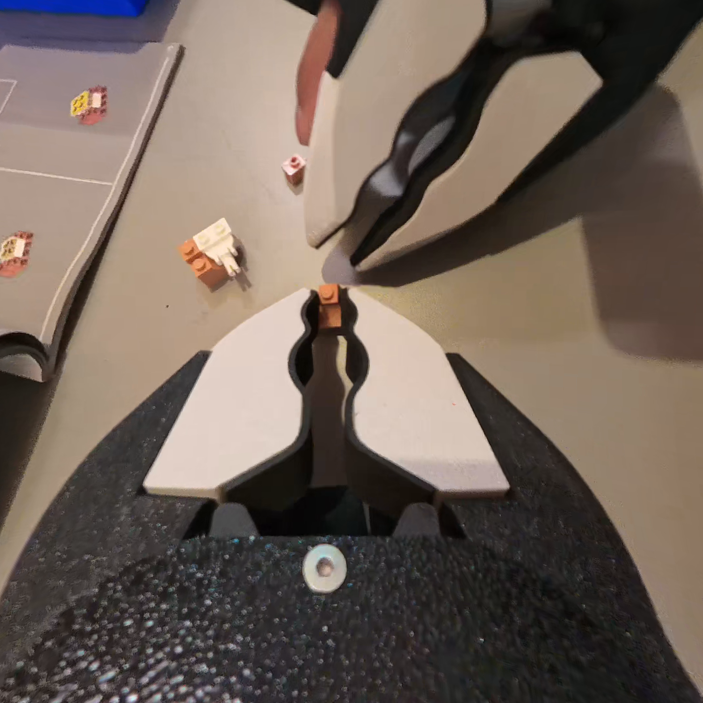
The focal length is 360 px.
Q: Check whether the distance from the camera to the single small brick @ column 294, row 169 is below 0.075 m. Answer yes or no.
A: no
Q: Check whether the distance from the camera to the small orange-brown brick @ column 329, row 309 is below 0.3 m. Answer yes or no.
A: yes
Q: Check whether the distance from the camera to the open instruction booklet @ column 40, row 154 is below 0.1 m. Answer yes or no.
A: no
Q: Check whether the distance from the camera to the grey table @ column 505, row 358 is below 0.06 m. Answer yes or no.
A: no
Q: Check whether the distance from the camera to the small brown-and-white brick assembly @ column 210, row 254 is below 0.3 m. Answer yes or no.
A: yes
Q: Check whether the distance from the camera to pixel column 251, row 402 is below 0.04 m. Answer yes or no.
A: no
